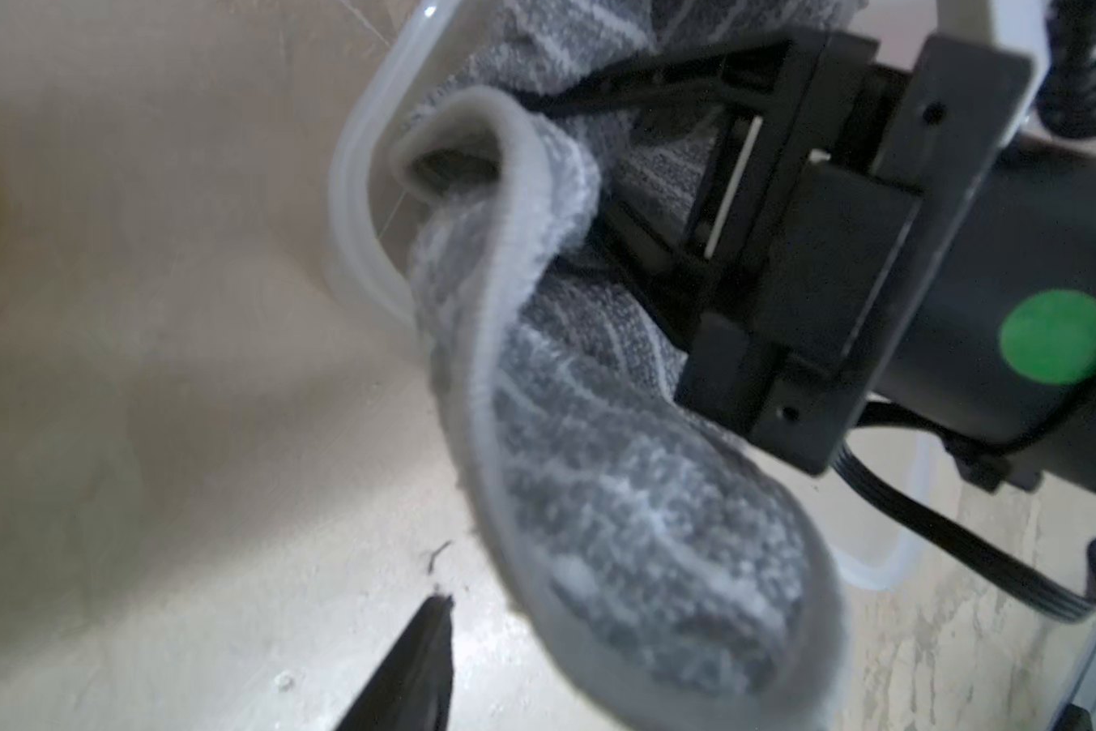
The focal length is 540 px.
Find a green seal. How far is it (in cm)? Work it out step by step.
Pixel: (1055, 331)
Edge pixels: (1058, 289), (1058, 385)
Apparent size = 385 - 289 = 96 px
Actual size: about 1.5 cm
Depth = focal length * actual size / apparent size = 540 * 1.5 / 96 = 8.4 cm
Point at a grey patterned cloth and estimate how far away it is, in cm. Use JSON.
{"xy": [721, 581], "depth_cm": 6.4}
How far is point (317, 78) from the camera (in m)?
0.143
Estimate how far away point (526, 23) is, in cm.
12.5
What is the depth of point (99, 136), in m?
0.118
